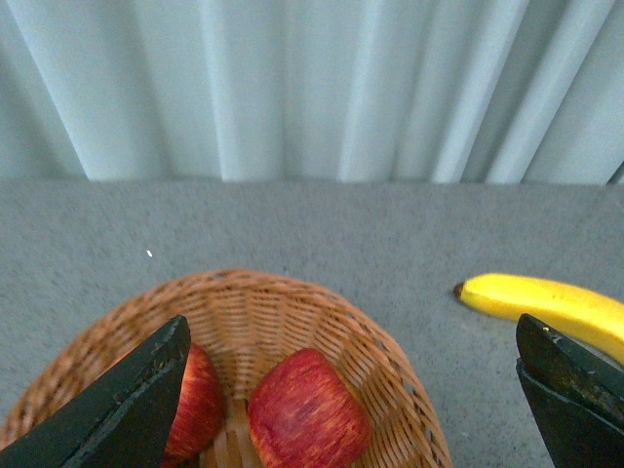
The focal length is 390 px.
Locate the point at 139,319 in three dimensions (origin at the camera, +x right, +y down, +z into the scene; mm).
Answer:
(-115, 53, 259)

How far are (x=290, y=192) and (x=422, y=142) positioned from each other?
0.581ft

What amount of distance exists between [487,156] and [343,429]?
1.364 feet

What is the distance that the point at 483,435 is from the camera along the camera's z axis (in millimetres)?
276

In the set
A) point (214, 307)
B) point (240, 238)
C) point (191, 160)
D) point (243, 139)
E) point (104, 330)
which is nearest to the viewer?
point (104, 330)

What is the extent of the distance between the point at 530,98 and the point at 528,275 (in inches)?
7.69

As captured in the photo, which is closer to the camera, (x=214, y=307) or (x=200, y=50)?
(x=214, y=307)

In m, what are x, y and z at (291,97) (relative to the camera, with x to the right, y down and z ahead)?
(-0.023, -0.158, 0.429)

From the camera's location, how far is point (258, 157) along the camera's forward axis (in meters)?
0.458

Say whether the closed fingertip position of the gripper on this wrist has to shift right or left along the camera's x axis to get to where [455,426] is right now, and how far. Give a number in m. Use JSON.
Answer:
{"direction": "right", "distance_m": 0.095}

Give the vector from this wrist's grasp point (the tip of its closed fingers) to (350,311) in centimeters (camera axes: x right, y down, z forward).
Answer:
(1.7, 2.7, 16.2)

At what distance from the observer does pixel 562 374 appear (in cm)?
8.1

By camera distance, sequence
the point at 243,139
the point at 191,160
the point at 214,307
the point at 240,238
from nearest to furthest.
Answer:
the point at 214,307 < the point at 240,238 < the point at 243,139 < the point at 191,160

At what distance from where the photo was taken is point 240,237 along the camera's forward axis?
1.313 feet

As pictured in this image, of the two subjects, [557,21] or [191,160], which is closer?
[557,21]

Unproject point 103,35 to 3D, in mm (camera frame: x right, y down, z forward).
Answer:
(-196, -192, 363)

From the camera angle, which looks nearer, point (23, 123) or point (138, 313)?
point (138, 313)

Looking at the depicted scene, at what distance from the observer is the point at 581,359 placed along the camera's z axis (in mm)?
79

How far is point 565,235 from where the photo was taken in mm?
430

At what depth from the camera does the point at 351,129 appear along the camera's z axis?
0.432 meters

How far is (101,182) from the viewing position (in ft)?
1.484

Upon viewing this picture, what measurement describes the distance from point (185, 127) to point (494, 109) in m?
0.359

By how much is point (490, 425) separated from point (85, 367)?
0.279m

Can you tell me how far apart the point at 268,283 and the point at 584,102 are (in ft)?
1.405

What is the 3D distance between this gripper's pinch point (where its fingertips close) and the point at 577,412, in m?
0.053

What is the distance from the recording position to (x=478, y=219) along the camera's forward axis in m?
0.441

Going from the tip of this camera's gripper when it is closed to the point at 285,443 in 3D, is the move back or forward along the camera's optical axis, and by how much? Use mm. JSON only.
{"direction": "forward", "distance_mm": 96}
